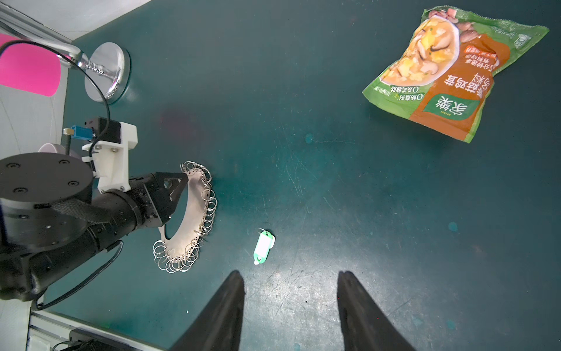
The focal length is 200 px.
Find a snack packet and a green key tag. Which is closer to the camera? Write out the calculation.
Snack packet: pixel (435, 87), depth ≈ 24.0 cm
Green key tag: pixel (266, 242), depth ≈ 31.7 cm
Depths: 24.0 < 31.7
Closer: snack packet
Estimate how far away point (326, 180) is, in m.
0.296
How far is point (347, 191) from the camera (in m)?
0.284
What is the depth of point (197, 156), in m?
0.392
